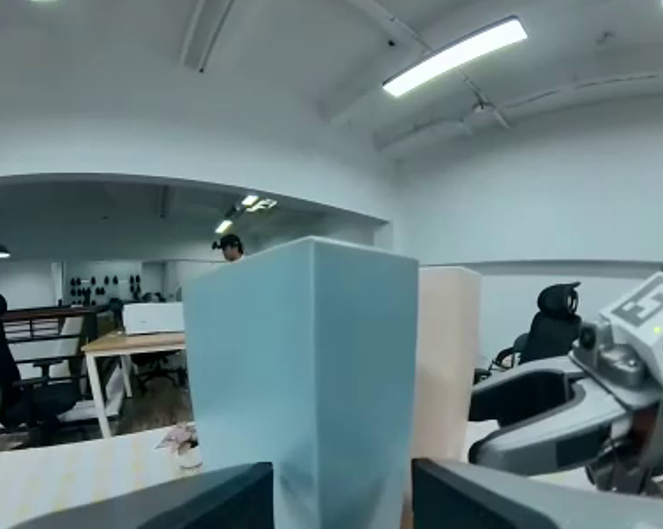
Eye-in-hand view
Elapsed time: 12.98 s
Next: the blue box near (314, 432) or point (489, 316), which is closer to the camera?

the blue box near (314, 432)

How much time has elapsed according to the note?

The elapsed time is 12.98 s.

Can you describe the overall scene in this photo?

This is an indoor workspace with pale walls, office chairs, a wooden-topped table and a bright ceiling light. Tall box-like objects stand in the foreground near the gripper's fingers, with another robotic gripper at the right. A person wearing something dark on their head is partly visible in the background.

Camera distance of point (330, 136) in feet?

approximately 10.7 feet

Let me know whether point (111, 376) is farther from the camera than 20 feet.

no

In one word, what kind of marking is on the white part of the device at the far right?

Letters

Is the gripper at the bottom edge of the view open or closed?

Open, with its fingers apart

